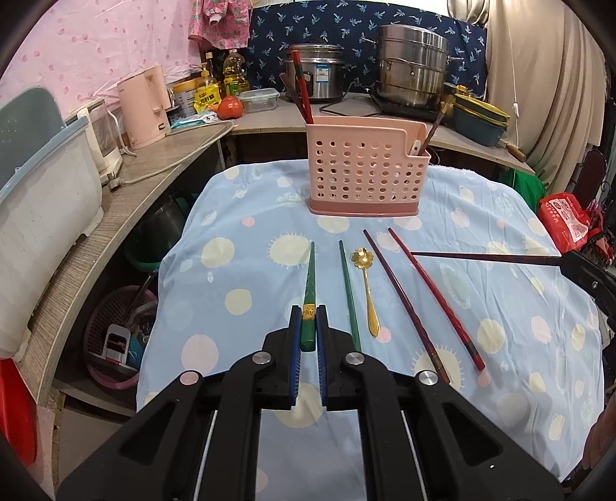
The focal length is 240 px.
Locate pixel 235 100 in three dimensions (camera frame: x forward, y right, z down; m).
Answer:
(0.680, -0.254, -0.520)

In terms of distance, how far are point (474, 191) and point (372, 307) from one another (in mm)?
351

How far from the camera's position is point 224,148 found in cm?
72.5

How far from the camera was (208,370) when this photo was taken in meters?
0.205

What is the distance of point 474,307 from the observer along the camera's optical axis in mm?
241

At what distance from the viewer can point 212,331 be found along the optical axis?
0.237 meters

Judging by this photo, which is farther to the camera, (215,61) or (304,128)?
(215,61)

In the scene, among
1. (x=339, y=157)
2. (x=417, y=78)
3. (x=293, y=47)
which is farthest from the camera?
(x=293, y=47)

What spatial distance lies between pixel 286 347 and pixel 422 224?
334mm

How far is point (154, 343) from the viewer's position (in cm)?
22.3

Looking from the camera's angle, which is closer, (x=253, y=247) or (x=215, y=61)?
(x=253, y=247)

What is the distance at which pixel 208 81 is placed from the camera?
2.211ft

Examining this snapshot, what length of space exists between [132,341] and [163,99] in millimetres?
663

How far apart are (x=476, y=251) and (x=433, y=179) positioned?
0.594ft

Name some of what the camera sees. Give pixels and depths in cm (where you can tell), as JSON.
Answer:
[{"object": "green chopstick", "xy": [310, 285]}, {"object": "tabletop", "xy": [238, 270], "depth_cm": 29.7}]

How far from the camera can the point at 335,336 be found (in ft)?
0.305

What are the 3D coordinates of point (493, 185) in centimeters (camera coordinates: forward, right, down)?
(39.1, 40.7, -14.3)

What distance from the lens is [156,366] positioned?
0.665 feet
